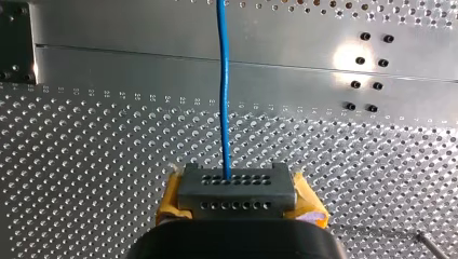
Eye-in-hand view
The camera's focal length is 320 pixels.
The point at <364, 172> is 0mm above the work surface.
